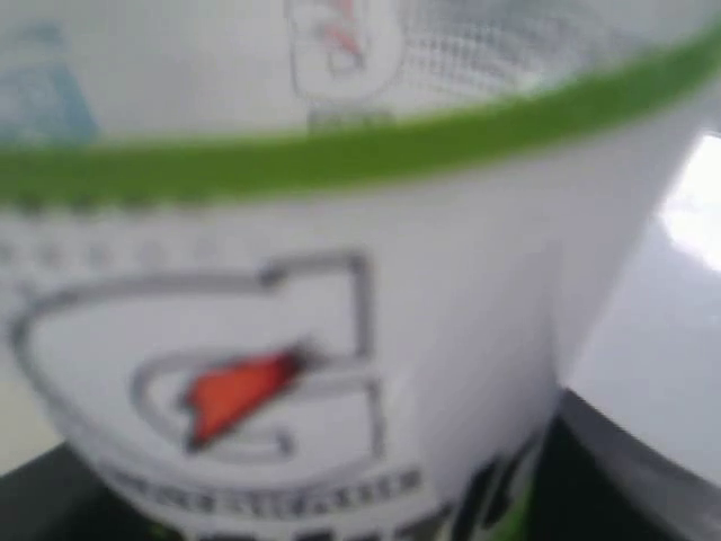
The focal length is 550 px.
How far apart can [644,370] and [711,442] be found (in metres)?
0.025

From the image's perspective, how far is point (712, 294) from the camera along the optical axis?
0.588 ft

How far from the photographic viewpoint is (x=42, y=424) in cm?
19.9

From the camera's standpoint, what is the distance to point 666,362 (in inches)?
6.51

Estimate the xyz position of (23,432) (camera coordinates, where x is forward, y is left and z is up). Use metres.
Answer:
(0.198, 0.118, -0.066)

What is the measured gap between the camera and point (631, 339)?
17.3cm

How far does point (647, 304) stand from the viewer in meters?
0.181

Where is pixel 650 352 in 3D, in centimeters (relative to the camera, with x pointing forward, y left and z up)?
(16.9, -8.8, -3.2)

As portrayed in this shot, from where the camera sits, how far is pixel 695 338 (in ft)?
0.555

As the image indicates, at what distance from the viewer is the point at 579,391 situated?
0.540ft

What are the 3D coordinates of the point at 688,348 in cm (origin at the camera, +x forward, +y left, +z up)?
(16.7, -9.9, -3.1)

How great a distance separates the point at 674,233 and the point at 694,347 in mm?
50

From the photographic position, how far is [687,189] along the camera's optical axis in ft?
0.708

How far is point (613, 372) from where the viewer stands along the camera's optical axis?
166mm
